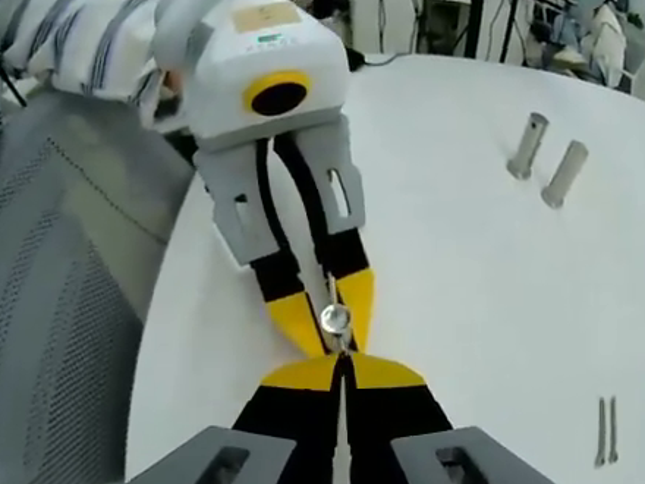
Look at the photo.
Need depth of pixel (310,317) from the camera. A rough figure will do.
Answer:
Looks like 15 cm.
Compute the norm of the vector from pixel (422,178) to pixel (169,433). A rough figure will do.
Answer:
approx 28 cm
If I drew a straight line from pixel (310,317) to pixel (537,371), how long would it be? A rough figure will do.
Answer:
15 cm
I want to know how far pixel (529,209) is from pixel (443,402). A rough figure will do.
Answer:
It comes to 18 cm.
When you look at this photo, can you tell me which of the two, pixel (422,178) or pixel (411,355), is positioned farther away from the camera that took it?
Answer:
Looks like pixel (422,178).
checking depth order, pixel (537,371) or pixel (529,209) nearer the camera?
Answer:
Pixel (537,371) is closest.
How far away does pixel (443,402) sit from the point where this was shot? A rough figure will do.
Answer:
About 15 cm from the camera.
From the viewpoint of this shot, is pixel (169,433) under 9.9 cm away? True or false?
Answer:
false
